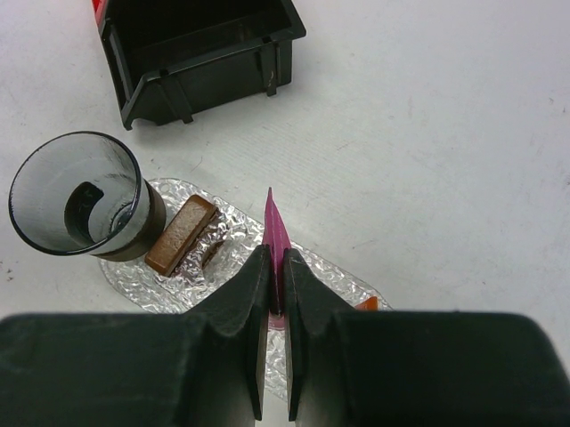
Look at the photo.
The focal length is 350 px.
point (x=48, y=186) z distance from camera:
9 inches
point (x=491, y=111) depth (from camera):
14 inches
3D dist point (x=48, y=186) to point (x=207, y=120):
6 inches
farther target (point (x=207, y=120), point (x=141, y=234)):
point (x=207, y=120)
